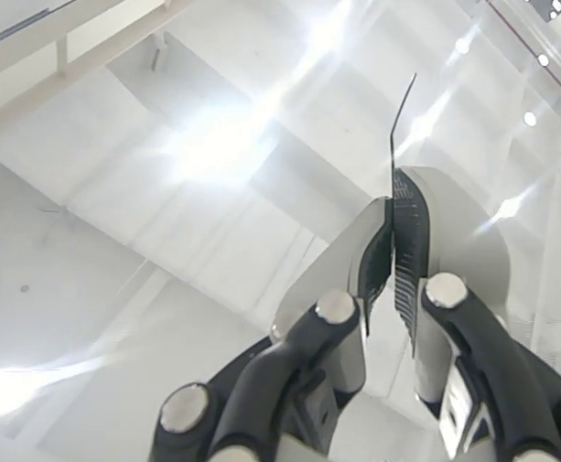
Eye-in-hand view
From where the picture was taken, the point at (426,97) is about 5.60 m away.
The point at (528,59) appears at a camera distance of 6.07 m.
Behind the point at (55,51), at a greater camera distance, sits the point at (543,301), by 1.36 m.
From the lens, the point at (412,130) is about 5.43 m away.
